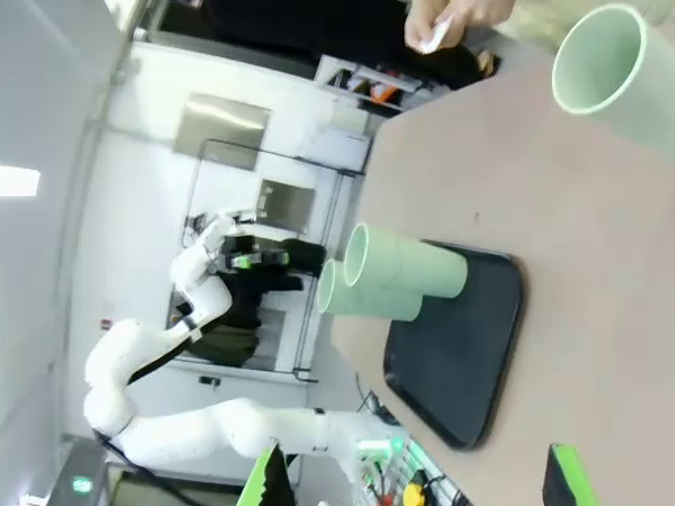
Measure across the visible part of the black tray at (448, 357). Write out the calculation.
True size: about 25.9 cm
Edge pixels: (427, 424), (476, 250)
Apparent size = sqrt((476 - 427)^2 + (424 - 250)^2) = 181 px
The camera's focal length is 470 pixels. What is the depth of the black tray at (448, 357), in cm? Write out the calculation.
Depth = focal length * true size / apparent size = 470 * 25.9 / 181 = 67.3 cm
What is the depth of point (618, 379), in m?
0.402
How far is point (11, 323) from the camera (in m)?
2.522
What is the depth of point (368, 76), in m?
2.911
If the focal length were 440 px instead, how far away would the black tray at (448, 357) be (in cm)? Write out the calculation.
Depth = focal length * true size / apparent size = 440 * 25.9 / 181 = 63.0 cm
